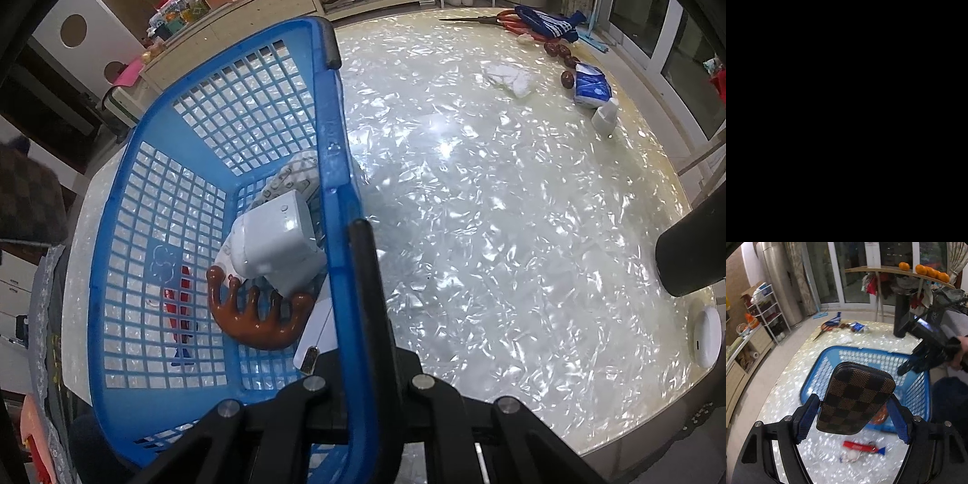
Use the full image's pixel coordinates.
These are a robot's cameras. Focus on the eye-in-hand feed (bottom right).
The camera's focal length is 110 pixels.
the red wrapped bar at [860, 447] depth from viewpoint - 24 cm.
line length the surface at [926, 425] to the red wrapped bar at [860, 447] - 25 cm.
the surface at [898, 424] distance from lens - 8 cm.
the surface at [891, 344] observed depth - 49 cm.
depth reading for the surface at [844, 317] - 168 cm.
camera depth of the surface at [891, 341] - 50 cm.
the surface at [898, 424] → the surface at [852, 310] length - 196 cm.
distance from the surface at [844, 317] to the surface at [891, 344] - 136 cm.
